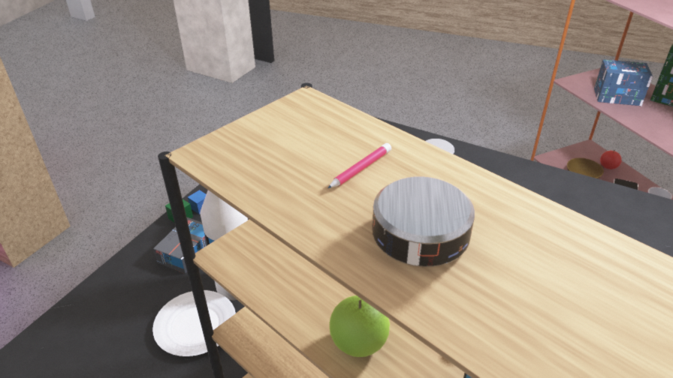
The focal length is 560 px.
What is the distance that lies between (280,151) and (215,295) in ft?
1.684

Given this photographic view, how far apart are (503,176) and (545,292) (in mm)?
909

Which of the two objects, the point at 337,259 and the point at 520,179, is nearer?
the point at 337,259

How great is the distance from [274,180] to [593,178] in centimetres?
99.6

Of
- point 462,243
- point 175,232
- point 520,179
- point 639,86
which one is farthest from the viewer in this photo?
point 639,86

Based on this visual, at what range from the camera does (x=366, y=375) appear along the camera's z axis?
1.826 ft

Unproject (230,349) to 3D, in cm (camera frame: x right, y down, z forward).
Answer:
(-14.4, 21.8, 76.1)

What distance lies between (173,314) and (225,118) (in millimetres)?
1862

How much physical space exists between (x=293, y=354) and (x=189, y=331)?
0.294m

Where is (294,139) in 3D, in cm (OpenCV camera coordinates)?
(-4.6, -5.4, 61.2)

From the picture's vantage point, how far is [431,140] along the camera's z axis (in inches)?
48.72

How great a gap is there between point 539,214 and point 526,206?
0.045 feet

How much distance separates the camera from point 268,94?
9.624 feet

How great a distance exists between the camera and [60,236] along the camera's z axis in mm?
2106

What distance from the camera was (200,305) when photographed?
734 mm

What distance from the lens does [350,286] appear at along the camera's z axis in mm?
448

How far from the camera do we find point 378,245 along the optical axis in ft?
1.563

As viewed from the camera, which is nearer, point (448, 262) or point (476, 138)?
point (448, 262)

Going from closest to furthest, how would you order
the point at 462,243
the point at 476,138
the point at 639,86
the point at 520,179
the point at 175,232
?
1. the point at 462,243
2. the point at 175,232
3. the point at 520,179
4. the point at 639,86
5. the point at 476,138

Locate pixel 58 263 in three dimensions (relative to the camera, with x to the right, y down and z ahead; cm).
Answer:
(-99.0, 26.6, 199.7)

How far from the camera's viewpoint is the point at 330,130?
62.6cm

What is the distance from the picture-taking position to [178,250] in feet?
3.530
